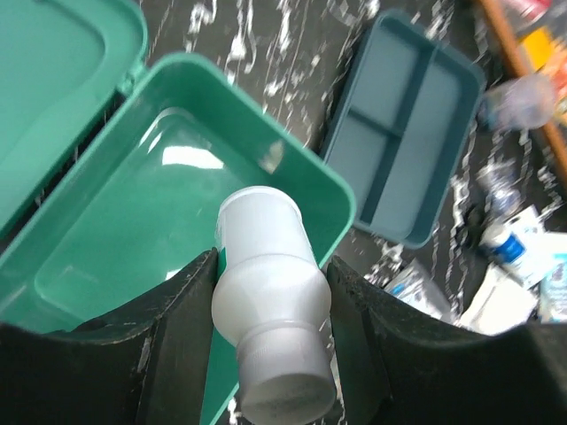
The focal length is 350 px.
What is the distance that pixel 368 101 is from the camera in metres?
0.372

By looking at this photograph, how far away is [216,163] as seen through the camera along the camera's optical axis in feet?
1.067

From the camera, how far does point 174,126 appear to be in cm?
31.0

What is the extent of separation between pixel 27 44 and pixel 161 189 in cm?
13.9

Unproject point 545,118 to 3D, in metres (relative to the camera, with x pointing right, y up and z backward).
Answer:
(0.307, 0.111, -0.393)

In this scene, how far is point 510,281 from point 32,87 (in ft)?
1.830

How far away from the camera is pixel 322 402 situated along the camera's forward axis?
0.328ft

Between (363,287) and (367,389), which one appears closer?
(367,389)

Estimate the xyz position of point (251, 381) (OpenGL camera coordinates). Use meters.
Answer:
(-0.007, -0.045, -0.094)

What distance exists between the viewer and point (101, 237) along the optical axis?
0.979 feet

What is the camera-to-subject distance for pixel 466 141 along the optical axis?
426 millimetres

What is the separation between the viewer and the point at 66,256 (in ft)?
0.955

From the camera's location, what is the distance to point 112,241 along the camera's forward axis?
0.302 meters

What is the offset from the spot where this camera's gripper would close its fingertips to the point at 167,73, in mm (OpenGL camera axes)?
(-64, 105, -59)

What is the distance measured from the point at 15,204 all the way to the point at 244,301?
0.165 meters

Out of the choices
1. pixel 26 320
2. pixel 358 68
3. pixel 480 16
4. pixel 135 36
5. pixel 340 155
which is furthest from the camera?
pixel 480 16

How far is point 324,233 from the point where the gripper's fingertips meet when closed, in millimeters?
110

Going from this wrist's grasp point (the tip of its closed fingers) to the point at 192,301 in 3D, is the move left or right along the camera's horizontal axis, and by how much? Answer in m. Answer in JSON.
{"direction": "left", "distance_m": 0.022}

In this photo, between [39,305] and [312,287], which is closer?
[312,287]

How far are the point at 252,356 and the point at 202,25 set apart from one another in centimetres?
30.5

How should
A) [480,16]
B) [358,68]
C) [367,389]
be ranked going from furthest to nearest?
[480,16] > [358,68] > [367,389]

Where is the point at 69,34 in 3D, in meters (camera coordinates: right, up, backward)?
(-0.126, 0.110, -0.208)

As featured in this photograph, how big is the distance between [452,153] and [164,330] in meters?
0.402

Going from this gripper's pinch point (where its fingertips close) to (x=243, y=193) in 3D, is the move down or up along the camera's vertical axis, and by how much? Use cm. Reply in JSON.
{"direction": "up", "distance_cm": 2.9}

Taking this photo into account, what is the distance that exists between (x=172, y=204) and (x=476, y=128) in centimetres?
37.4

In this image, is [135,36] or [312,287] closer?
[312,287]

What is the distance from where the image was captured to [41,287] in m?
0.287
